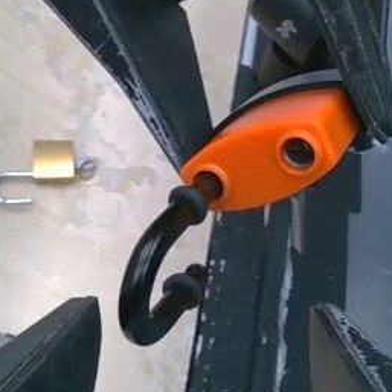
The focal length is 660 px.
- Along the optical axis, what's the offset from the point at x=86, y=368 to the point at x=42, y=66? Tell me briefly.
- Just about 17.9in.
- Quick one: how much further out is the point at x=175, y=357 than the point at x=170, y=216? Answer in a sentence.
- The point at x=175, y=357 is farther by 12.5in.
- Let me know the depth of the brass padlock located at x=52, y=162. Answer in a sentence.
- The brass padlock located at x=52, y=162 sits about 20.8in away.
- Estimate depth: the point at x=104, y=2. Answer in a sentence.
- It's about 6.8in away.
- Estimate the true distance between the point at x=170, y=216 and the brass padlock located at x=52, y=162. Tell me briefly.
- ~15.3in
- Is the point at x=11, y=275 less than 10in away from where the picture was taken? True or false?
- False.
- Please report the distance between the lens and the point at x=124, y=290. Answer in a sentence.
- The camera is 5.7in from the point at x=124, y=290.
